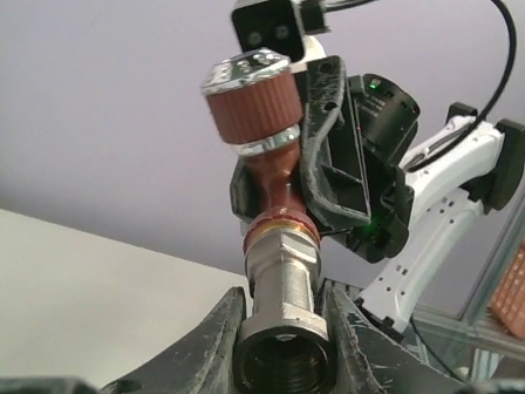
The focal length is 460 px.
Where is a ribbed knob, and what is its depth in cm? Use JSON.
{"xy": [251, 95], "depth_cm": 16.8}
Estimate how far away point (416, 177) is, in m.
0.442
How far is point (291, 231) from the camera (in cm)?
14.9
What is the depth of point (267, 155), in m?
0.180
